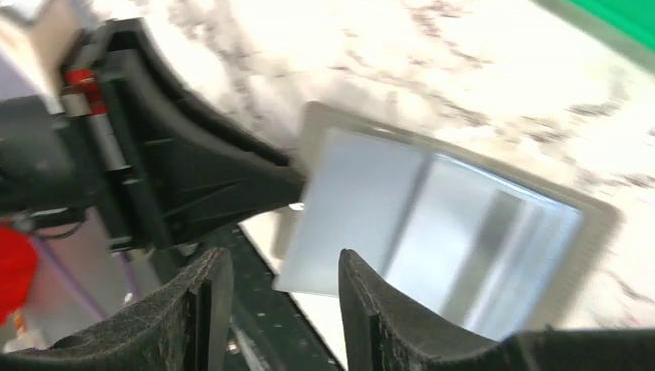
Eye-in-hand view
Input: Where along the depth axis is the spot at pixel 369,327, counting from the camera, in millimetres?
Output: 86 mm
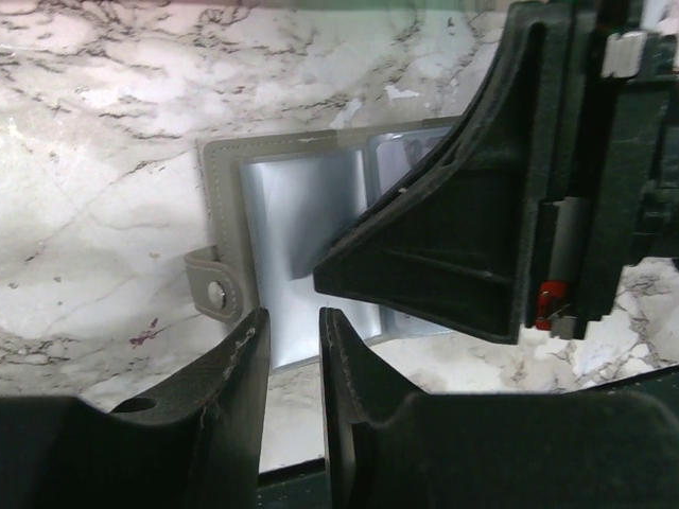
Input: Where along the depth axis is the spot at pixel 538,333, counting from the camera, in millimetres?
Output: 275 mm
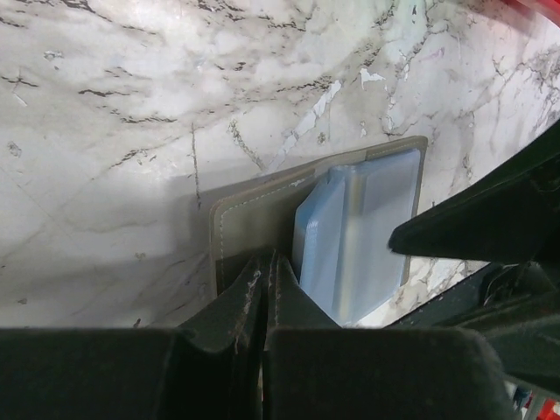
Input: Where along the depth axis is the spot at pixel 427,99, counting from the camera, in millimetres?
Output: 223 mm
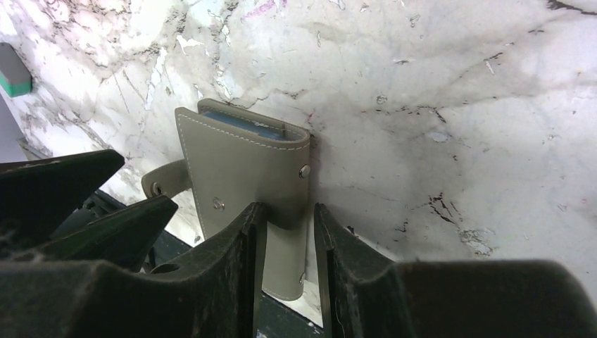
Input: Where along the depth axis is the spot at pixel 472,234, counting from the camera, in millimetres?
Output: 111 mm
